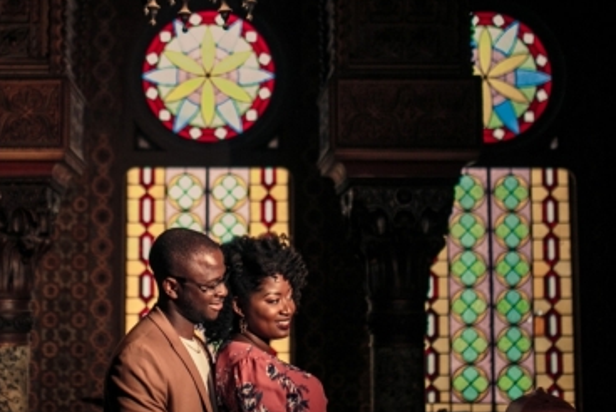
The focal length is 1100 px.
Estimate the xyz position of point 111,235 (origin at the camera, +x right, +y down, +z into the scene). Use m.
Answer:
(-1.75, 0.26, 9.68)

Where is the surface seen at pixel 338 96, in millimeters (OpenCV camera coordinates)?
(209, -749, 7543)

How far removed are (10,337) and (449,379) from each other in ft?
13.6

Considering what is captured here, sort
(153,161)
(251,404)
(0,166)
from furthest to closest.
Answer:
(153,161) → (0,166) → (251,404)

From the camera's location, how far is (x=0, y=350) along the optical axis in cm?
742

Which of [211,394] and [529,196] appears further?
[529,196]

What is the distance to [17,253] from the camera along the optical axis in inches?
297

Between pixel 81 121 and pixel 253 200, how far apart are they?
235cm

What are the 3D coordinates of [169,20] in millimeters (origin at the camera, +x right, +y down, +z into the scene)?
(-1265, -1700, 9997)

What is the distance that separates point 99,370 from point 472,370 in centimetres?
330

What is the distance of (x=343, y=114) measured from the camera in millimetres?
7549

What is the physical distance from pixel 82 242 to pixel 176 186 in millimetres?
974

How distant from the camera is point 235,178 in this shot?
990cm

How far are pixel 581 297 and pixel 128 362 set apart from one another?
7.18 metres

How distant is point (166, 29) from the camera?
10026 mm

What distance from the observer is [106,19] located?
990 cm

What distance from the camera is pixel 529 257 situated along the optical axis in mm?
10097

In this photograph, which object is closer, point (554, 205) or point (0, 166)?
point (0, 166)

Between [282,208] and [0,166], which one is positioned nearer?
[0,166]

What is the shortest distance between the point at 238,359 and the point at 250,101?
650cm

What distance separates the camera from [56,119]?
24.0 ft

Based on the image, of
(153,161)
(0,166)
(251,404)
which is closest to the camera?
(251,404)

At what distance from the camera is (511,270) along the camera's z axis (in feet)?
33.0
